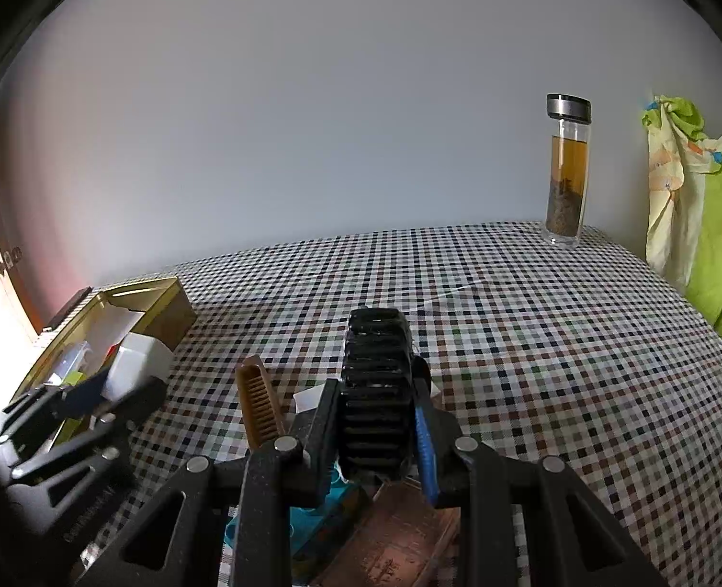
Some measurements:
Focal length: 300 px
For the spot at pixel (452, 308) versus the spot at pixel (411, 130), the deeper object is the spot at pixel (411, 130).
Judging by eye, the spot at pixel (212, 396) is 7.6 inches from the camera.
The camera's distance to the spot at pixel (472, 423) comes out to 6.0 inches.
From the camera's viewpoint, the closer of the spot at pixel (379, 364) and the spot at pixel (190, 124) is the spot at pixel (379, 364).
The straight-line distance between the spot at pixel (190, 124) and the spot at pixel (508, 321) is 19.6 inches.
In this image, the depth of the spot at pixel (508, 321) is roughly 8.8 inches.
